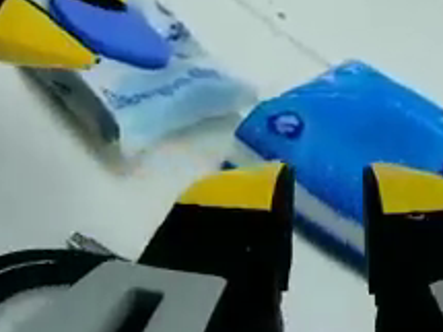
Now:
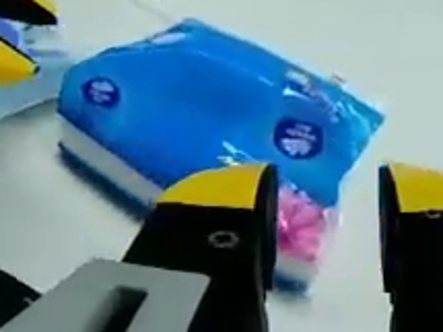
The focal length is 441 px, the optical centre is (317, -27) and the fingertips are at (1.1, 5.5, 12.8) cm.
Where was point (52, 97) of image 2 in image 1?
[214, 118]
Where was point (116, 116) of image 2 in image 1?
[298, 146]
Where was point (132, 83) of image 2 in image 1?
[314, 120]
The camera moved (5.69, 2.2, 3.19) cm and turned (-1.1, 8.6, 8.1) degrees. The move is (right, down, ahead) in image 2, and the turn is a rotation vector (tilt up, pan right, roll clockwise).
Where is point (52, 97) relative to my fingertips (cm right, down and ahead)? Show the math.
In image 1: (214, 118)
Lens distortion: too large to triangulate
Depth by eye ≈ 20.8 cm
Right of the camera ≈ -14.9 cm
Down from the camera ≈ 7.0 cm
Offset = (right, down, depth) - fingertips = (-14.9, 7.0, 20.8) - (1.1, 5.5, 12.8) = (-16.0, 1.5, 8.0) cm
Would the fingertips close on that exact spot? no
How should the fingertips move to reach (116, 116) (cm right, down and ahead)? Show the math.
In image 1: (298, 146)
Lens distortion: too large to triangulate
Depth by eye ≈ 16.3 cm
Right of the camera ≈ -8.4 cm
Down from the camera ≈ 6.0 cm
Offset = (right, down, depth) - fingertips = (-8.4, 6.0, 16.3) - (1.1, 5.5, 12.8) = (-9.5, 0.5, 3.5) cm
Would the fingertips close on that exact spot? no
